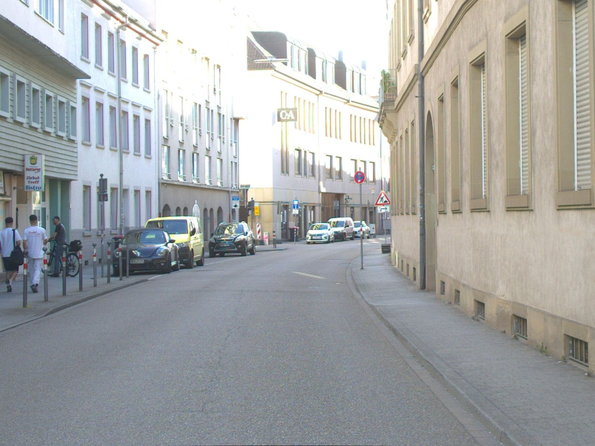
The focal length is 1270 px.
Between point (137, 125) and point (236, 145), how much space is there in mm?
22990

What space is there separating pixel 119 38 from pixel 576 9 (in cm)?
3730

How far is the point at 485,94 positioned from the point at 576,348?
6726 millimetres

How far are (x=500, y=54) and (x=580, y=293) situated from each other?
5.41 m

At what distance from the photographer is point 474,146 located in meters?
20.5

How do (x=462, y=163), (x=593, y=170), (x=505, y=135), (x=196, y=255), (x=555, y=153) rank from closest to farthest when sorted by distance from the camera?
1. (x=593, y=170)
2. (x=555, y=153)
3. (x=505, y=135)
4. (x=462, y=163)
5. (x=196, y=255)

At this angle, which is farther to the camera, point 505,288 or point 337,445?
point 505,288

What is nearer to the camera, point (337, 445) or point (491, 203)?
point (337, 445)

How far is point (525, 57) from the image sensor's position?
1635 cm

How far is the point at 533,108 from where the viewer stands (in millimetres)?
16339

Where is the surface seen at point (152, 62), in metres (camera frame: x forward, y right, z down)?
(54.74, -6.23, -6.84)

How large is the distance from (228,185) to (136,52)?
20.5m

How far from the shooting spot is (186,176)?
61331 millimetres

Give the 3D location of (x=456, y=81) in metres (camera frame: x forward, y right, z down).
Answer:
(23.62, 2.94, -2.61)

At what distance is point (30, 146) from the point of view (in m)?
33.8

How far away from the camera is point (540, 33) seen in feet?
48.7

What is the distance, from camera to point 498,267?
17955 millimetres

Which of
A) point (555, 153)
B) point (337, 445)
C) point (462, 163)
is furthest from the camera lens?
point (462, 163)

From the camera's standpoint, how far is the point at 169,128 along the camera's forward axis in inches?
2275

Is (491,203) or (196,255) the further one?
(196,255)

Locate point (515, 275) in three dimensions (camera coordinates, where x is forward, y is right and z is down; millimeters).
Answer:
(16767, 2861, 690)

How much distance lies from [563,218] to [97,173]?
1275 inches

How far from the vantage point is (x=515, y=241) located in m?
16.7
